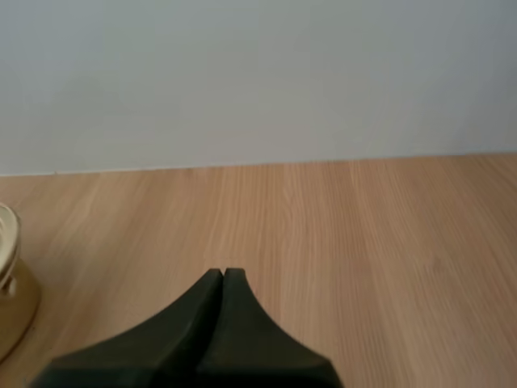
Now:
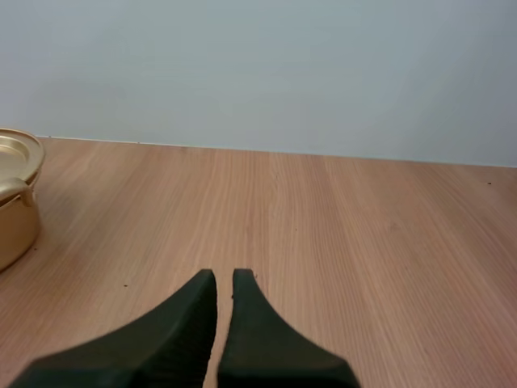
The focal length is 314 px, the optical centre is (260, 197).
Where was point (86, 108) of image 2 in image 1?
[81, 142]
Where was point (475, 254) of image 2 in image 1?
out of view
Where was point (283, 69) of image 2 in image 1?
[287, 71]
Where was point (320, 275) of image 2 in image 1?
[341, 350]
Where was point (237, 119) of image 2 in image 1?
[242, 132]
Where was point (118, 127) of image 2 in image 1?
[118, 156]
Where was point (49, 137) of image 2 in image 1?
[55, 172]
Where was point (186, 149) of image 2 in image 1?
[191, 172]
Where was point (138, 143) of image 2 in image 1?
[142, 169]
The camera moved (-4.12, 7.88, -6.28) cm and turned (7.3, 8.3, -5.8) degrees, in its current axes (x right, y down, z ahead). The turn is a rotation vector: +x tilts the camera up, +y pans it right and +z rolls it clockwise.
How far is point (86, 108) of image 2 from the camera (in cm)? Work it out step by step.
Same point in image 1: (81, 142)
Lens distortion: small
With the camera's turn undone = (81, 142) rotated by (-7.3, -8.3, 5.8) degrees = (24, 158)
Shift in x = 24 - 86 = -62 px
Pixels from centre = 24 - 260 = -236 px
Depth = (focal length × move right - pixels from centre × move ahead) / shift = (314 × (-4.12) - (-236) × (-6.28)) / (-62) = (-1293.68 - 1482.08) / (-62) = -2775.76 / (-62) = 44.8 cm
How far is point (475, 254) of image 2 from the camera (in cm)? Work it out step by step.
Same point in image 1: out of view, so can't triangulate
Estimated depth ≈ 32.7 cm
